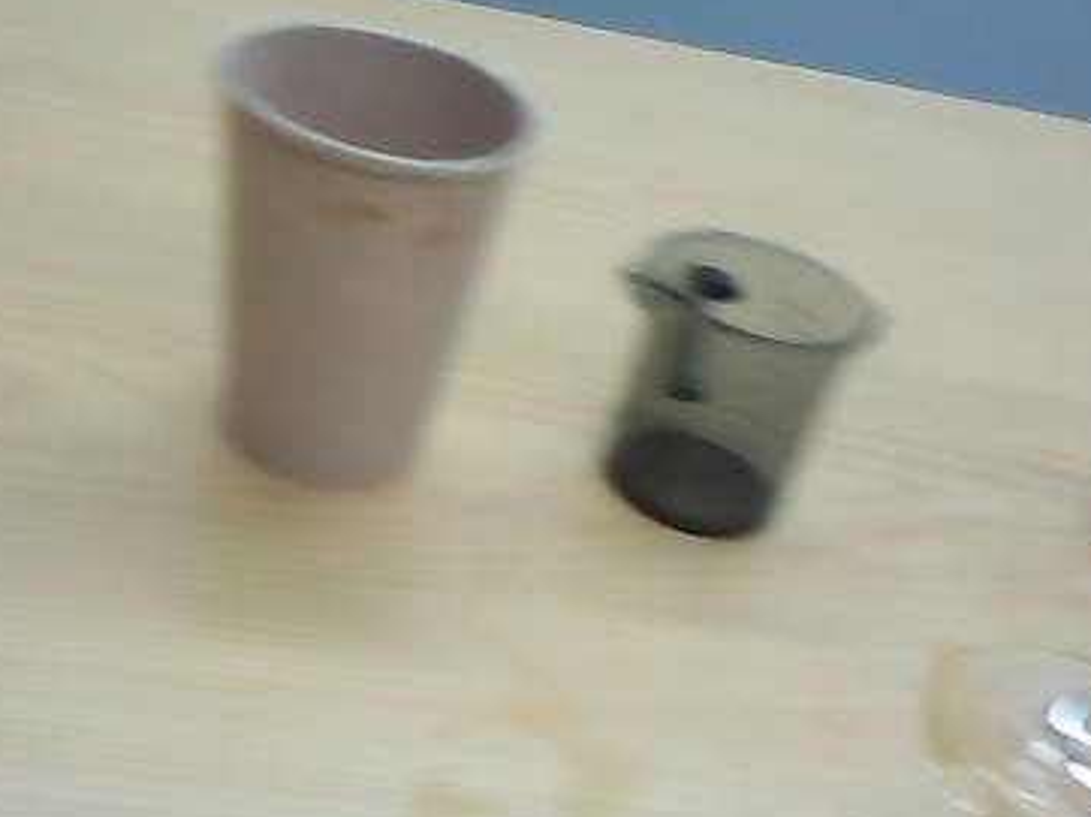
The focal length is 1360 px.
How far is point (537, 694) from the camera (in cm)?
29.8
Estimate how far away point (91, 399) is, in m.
0.348
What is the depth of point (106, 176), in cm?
44.7
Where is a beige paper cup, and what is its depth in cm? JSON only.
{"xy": [342, 218], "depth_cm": 28.4}
